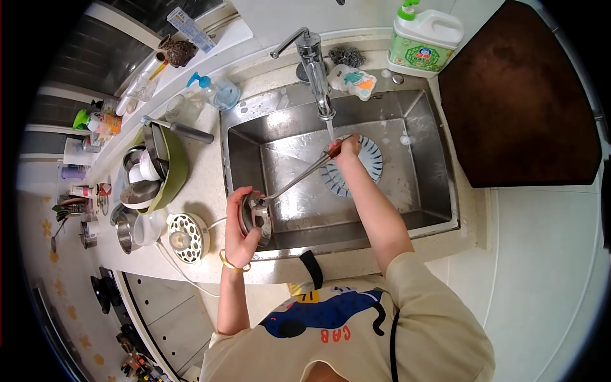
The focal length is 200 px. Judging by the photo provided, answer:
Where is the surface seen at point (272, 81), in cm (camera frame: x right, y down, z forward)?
(-12.6, -34.4, 46.2)

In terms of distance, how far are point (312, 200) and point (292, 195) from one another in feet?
0.238

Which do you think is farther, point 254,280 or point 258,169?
point 258,169

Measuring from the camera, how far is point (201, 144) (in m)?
0.504

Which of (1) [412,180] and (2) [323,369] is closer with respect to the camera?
(2) [323,369]

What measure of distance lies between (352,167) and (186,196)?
0.511 metres

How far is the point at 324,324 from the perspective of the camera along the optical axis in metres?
0.270

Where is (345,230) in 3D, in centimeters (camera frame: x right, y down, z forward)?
(9.4, 8.9, 66.8)

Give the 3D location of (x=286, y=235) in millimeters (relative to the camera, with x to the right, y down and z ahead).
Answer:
(-113, 112, 707)

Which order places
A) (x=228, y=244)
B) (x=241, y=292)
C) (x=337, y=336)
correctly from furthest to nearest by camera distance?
(x=241, y=292), (x=228, y=244), (x=337, y=336)

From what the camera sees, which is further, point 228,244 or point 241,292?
point 241,292

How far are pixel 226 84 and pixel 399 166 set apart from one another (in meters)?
0.617

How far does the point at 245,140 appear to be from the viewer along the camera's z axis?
0.574 meters

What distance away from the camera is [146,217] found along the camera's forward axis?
55.9cm

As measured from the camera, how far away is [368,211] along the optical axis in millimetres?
357

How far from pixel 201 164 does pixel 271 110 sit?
0.261 metres

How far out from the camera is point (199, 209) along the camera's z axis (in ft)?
1.705

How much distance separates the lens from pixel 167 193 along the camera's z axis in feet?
1.466

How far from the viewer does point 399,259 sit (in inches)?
10.45

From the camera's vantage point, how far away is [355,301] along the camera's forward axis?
0.268m

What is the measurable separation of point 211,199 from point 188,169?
5.51 inches

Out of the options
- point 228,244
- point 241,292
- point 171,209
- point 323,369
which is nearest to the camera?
point 323,369

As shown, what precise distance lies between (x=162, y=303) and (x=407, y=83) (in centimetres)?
219.1
